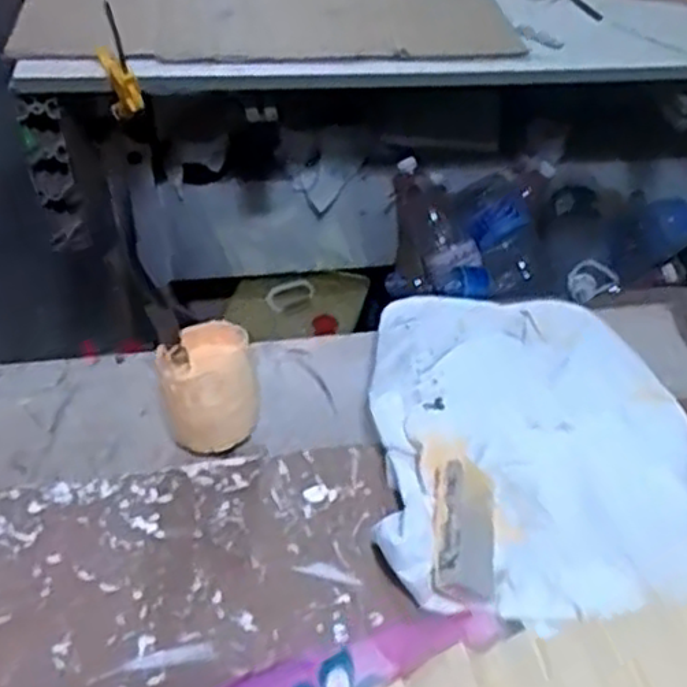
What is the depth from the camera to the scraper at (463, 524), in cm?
46.1
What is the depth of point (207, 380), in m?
0.51
